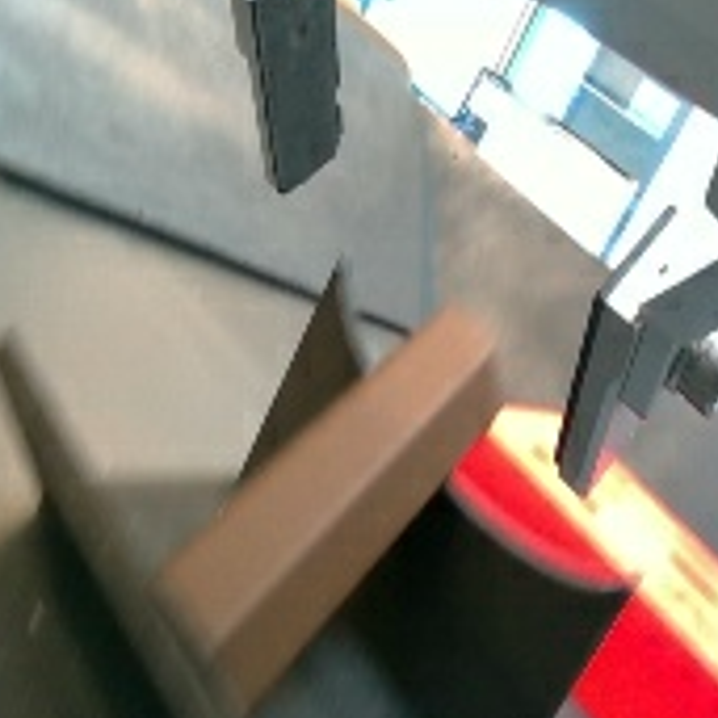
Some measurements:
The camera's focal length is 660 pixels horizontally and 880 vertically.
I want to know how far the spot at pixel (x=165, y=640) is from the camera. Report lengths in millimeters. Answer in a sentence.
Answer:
The spot at pixel (x=165, y=640) has a depth from the camera of 113 millimeters.
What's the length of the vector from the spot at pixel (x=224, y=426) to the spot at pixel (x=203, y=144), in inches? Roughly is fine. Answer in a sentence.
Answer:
The real-world distance between the spot at pixel (x=224, y=426) and the spot at pixel (x=203, y=144) is approximately 8 inches.
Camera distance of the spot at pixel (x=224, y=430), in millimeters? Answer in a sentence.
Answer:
From the lens, the spot at pixel (x=224, y=430) is about 267 millimeters away.
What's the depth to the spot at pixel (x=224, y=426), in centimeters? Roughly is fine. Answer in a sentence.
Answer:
Measured from the camera, the spot at pixel (x=224, y=426) is 27 centimeters away.
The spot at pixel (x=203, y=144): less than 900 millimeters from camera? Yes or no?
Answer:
yes
